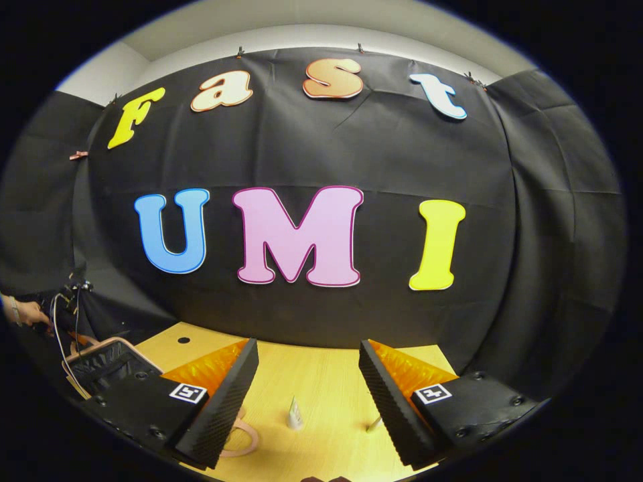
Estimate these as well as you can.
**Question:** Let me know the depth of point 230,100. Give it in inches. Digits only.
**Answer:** 20.9

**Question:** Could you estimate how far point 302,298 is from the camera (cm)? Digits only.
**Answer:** 63.1

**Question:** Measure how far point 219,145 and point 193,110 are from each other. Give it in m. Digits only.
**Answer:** 0.244

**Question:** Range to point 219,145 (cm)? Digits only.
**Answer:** 55.6

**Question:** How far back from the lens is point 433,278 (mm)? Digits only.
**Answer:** 598

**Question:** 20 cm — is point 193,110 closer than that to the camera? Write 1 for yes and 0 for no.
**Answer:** 0

